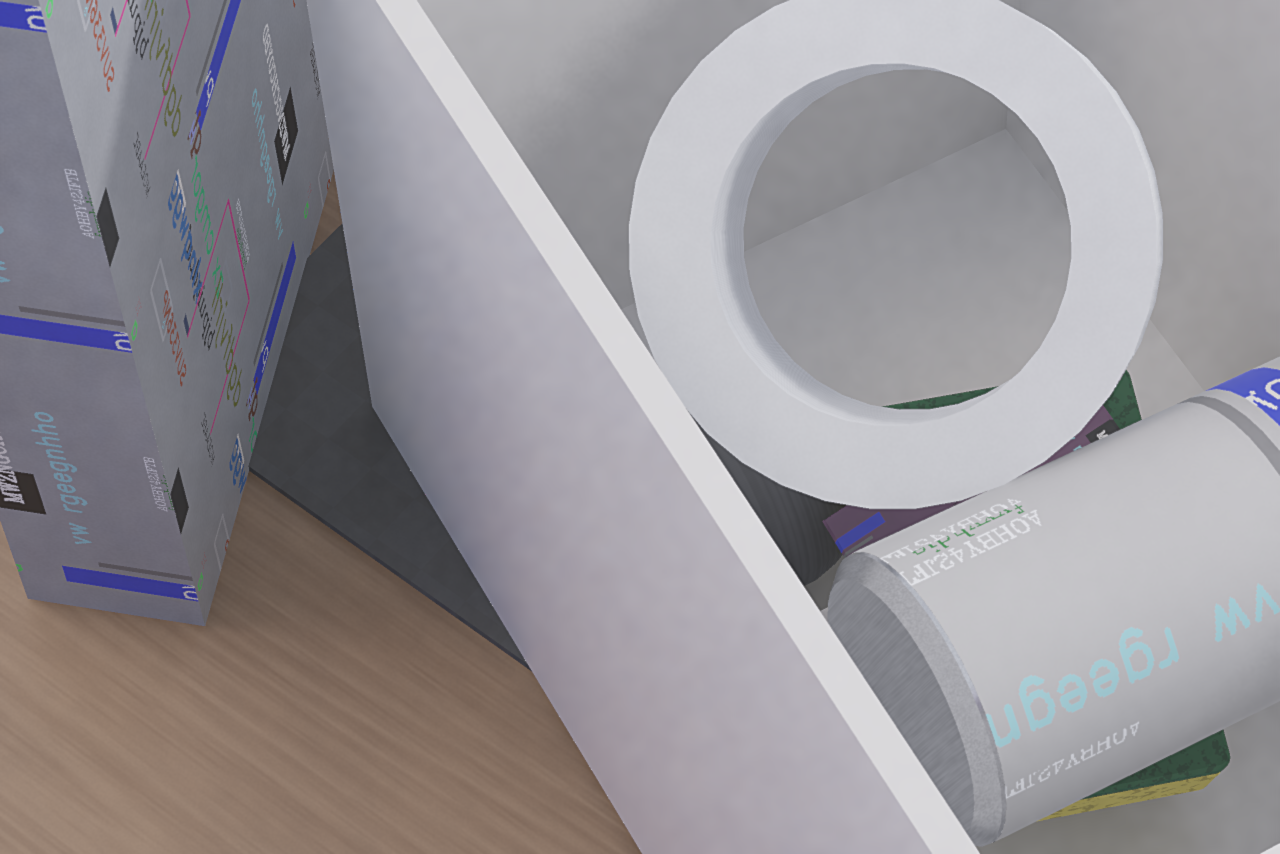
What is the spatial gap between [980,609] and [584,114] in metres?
0.214

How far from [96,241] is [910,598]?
0.633 feet

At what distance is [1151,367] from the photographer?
3.048ft

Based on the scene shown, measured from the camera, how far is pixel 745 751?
0.716 metres

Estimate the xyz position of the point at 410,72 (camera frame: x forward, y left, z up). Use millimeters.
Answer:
(723, 47, 73)

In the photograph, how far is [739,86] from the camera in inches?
29.05

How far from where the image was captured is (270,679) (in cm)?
89.2

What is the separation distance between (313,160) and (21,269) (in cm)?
18.9

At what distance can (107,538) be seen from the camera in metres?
0.868

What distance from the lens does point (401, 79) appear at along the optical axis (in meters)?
0.734

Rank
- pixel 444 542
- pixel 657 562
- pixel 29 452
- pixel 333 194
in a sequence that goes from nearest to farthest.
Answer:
pixel 657 562 → pixel 29 452 → pixel 444 542 → pixel 333 194

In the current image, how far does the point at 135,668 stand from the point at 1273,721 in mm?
287

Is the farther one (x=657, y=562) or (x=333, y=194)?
(x=333, y=194)

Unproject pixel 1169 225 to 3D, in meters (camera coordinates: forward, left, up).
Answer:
(0.899, -0.136, 0.052)

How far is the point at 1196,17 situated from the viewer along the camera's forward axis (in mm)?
832

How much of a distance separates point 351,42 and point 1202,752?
0.857 feet

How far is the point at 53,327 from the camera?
30.96 inches

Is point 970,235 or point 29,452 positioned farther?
point 970,235

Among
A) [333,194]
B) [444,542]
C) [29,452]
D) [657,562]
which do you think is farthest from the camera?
[333,194]

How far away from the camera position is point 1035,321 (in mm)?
938

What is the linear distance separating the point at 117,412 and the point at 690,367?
0.490 ft

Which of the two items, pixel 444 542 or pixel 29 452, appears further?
pixel 444 542

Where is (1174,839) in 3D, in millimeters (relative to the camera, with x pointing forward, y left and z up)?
(858, -131, -101)
